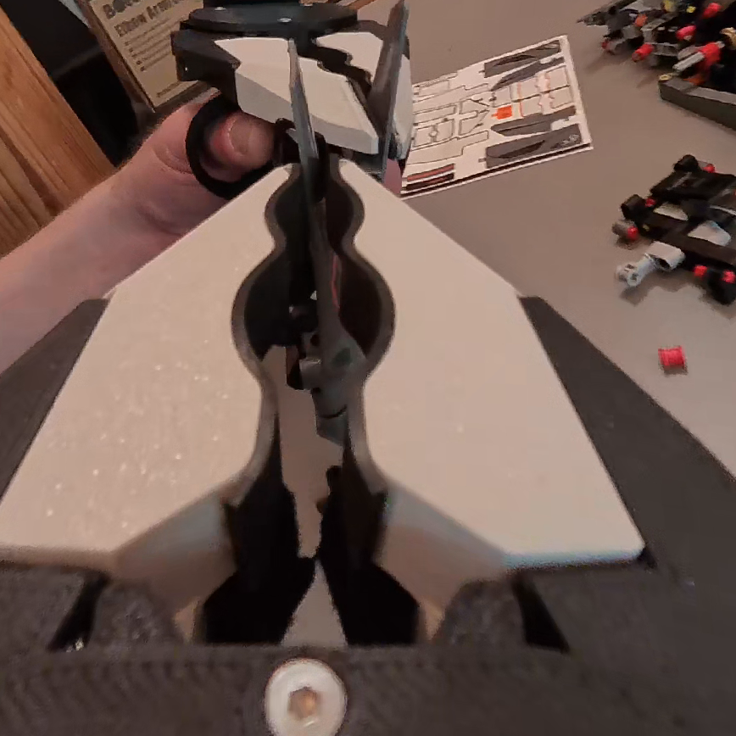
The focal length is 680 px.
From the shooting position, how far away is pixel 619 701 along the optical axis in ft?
0.189

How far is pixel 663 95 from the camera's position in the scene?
377 mm

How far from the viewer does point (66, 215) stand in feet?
1.138

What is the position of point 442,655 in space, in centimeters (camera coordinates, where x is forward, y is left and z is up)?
(5.9, -0.5, -2.1)

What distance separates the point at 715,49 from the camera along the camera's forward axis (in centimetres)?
34.9

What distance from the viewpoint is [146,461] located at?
0.073 metres

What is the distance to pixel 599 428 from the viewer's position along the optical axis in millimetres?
81

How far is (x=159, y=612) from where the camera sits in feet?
0.205

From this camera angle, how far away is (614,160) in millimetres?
363

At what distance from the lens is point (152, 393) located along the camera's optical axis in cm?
8.0
